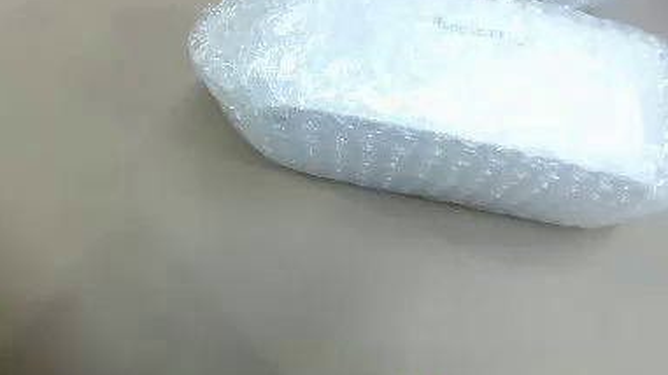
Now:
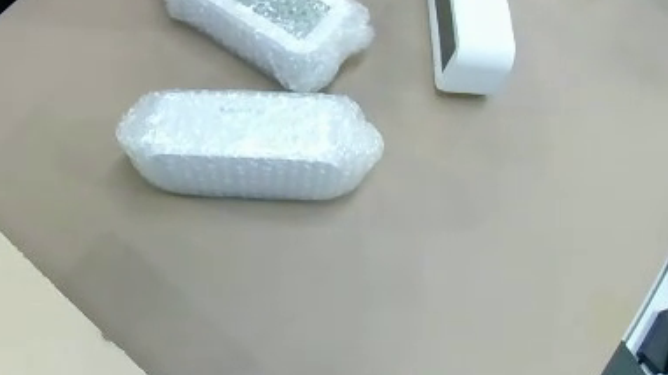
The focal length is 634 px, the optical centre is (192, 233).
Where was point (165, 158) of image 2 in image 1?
[298, 117]
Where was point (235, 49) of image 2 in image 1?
out of view
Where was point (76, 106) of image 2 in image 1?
out of view
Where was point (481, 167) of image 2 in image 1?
out of view
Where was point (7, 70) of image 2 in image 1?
out of view
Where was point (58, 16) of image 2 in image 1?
out of view
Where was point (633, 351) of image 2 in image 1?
out of view
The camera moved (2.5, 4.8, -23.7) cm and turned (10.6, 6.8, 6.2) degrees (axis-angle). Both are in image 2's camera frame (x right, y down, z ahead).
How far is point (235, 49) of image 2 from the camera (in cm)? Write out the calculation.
In image 1: out of view, so can't triangulate
Estimated depth ~ 50.5 cm
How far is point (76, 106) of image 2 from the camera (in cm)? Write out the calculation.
In image 1: out of view, so can't triangulate
Estimated depth ~ 51.9 cm
